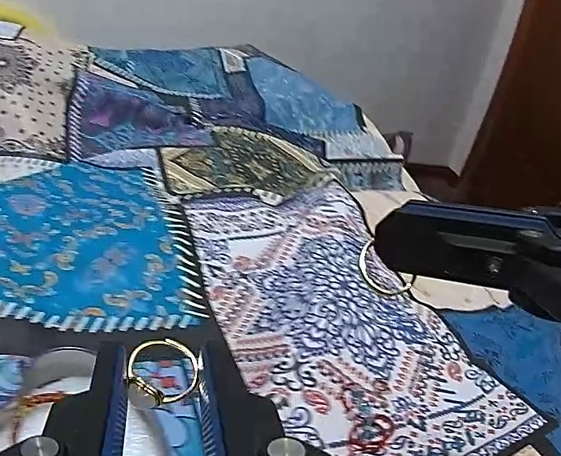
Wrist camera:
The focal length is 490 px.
[INFO] more distant: pixel (445, 139) or pixel (377, 325): pixel (445, 139)
[INFO] depth to pixel (77, 206): 39.9 centimeters
[INFO] more distant of pixel (384, 170) / pixel (106, 178): pixel (384, 170)
[INFO] distance camera to pixel (215, 284): 36.9 centimeters
[INFO] distance camera to pixel (255, 20): 158.8 centimeters
[INFO] est. distance pixel (255, 20) to pixel (106, 178): 129.5 centimeters
